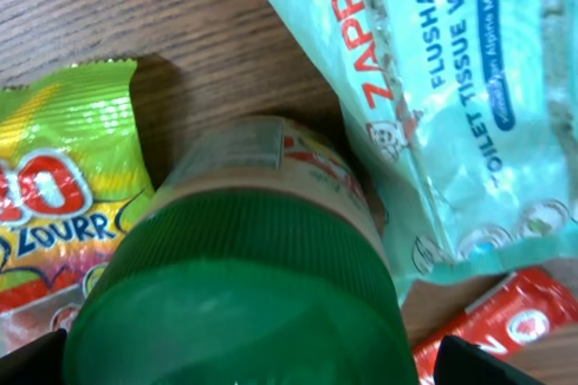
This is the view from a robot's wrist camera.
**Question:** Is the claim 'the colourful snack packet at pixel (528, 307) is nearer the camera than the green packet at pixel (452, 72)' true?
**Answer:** No

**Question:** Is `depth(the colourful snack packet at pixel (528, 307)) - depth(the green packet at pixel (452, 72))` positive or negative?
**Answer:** Positive

